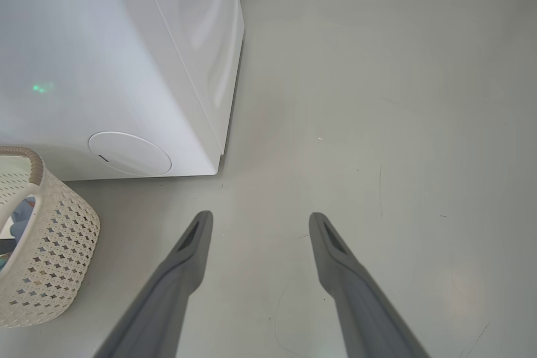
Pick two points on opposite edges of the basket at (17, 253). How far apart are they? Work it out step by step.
True span ≈ 21.3 cm
Edges: (17, 147), (17, 326)
Span in the image = 326 − 147 = 179 px
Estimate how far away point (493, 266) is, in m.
0.252
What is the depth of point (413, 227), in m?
0.291
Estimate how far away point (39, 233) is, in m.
0.270
